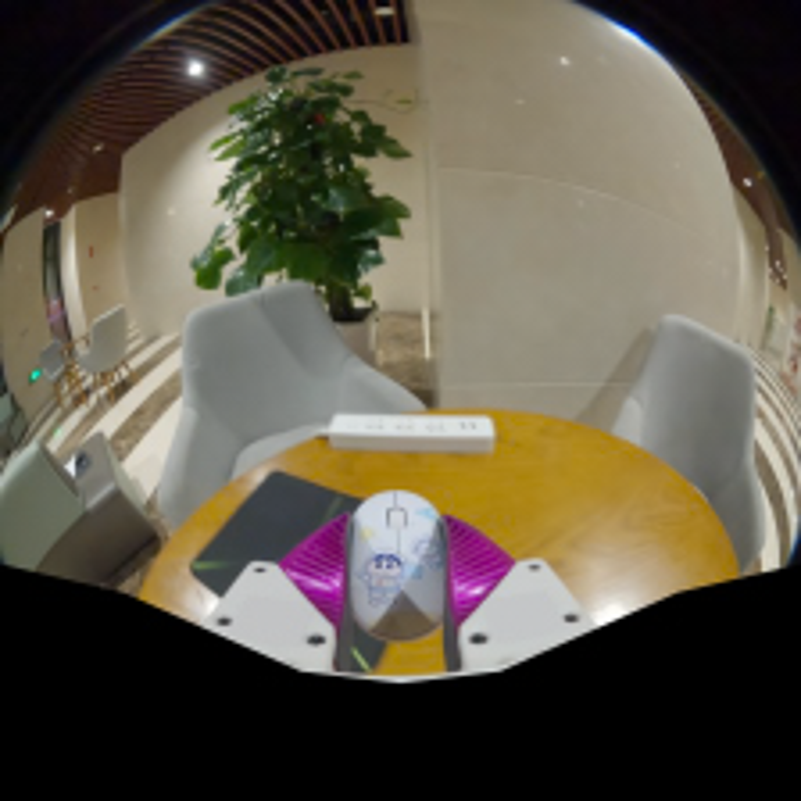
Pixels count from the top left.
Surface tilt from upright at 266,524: 90 degrees
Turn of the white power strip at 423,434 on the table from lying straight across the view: 5 degrees
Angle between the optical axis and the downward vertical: 56 degrees
